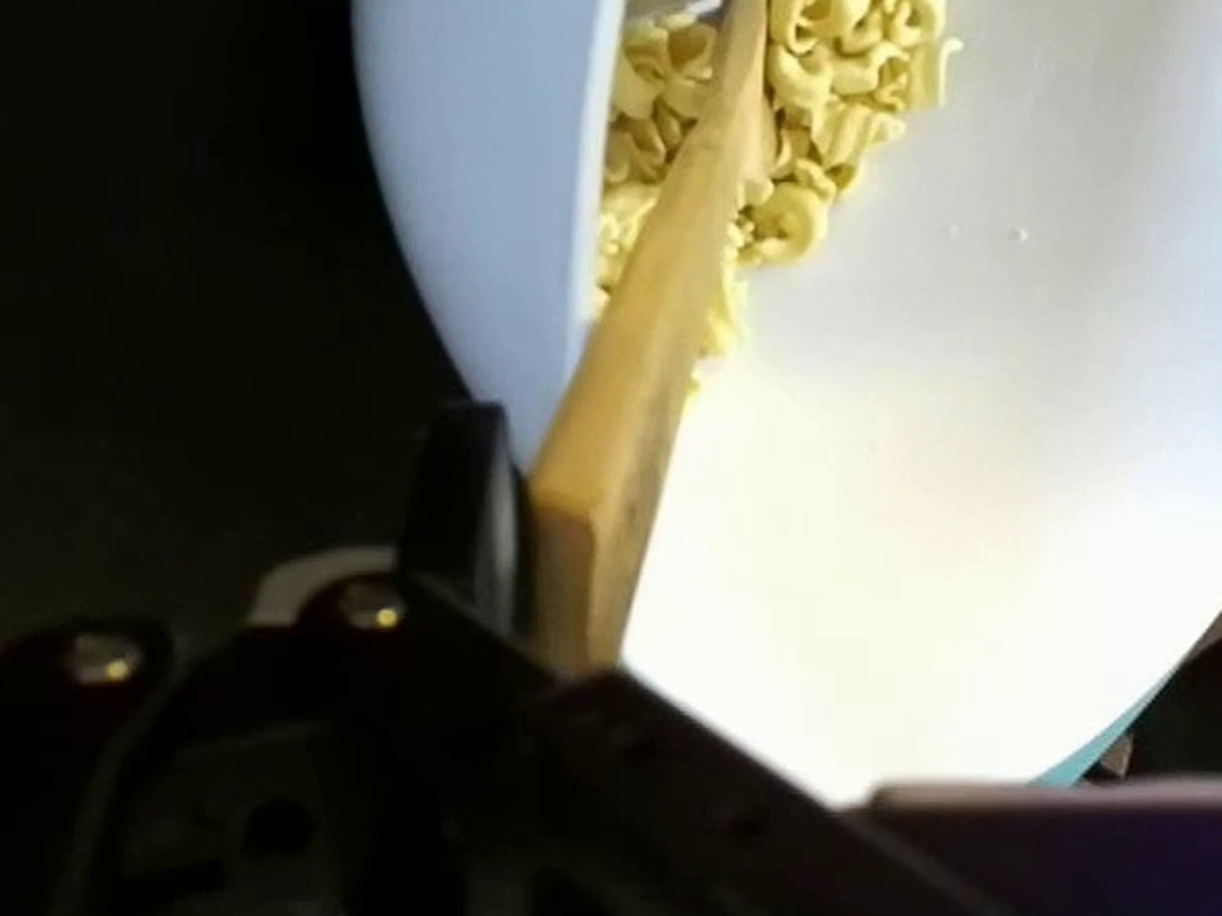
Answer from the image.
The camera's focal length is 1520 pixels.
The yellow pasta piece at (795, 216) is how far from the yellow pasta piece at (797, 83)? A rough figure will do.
4 cm
